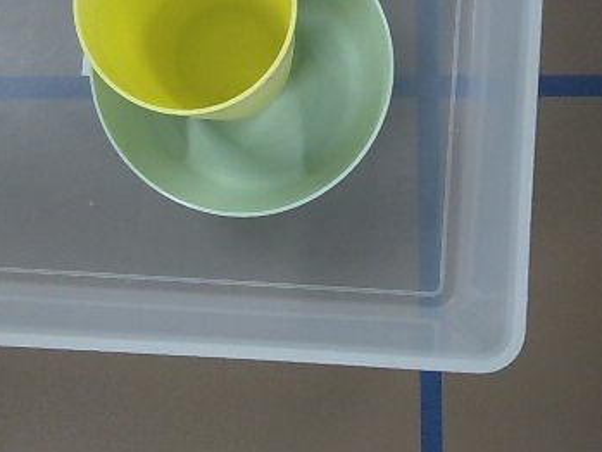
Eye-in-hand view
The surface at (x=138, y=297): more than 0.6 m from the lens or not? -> No.
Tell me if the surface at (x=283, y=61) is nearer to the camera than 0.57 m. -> Yes.
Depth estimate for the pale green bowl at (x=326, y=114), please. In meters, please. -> Close to 0.362 m.
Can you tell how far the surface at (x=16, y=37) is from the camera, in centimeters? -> Estimated at 37.5 cm.
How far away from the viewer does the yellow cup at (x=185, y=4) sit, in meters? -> About 0.349 m.
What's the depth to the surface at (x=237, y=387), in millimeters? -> Maybe 369 mm.
